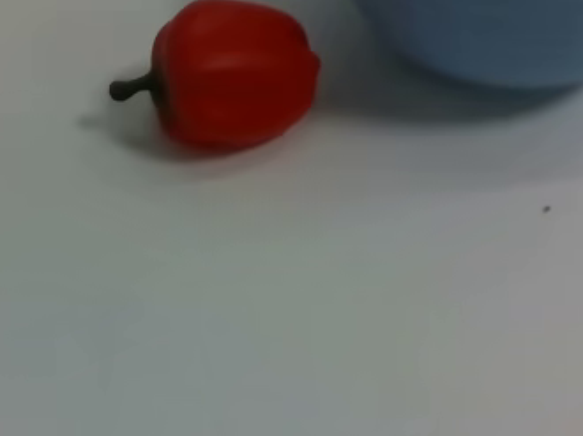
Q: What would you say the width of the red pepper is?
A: 72 mm
